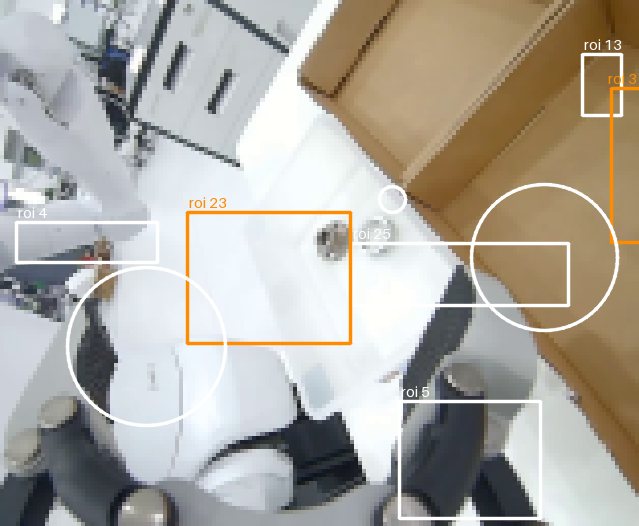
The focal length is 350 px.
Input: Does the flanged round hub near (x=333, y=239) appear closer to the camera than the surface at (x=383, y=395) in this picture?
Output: No.
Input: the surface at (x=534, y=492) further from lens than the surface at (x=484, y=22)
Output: No.
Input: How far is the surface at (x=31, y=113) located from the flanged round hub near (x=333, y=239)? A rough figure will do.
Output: Approximately 39 cm.
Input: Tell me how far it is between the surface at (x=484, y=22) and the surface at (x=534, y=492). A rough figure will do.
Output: Approximately 47 cm.
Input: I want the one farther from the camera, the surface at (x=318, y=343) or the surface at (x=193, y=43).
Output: The surface at (x=193, y=43).
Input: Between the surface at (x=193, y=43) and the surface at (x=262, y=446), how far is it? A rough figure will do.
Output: Approximately 90 cm.
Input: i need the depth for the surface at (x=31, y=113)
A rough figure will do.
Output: Approximately 37 cm.
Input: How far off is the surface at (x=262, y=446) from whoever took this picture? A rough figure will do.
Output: Approximately 49 cm.
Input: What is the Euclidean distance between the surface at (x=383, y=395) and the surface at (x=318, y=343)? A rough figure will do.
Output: Approximately 10 cm.
